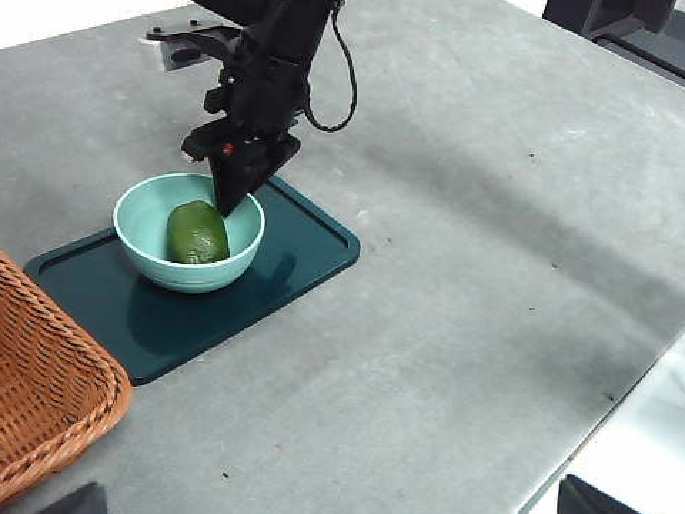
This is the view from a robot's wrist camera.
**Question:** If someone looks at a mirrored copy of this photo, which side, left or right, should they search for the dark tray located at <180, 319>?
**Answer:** Right

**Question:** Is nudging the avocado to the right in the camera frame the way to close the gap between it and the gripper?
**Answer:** Yes

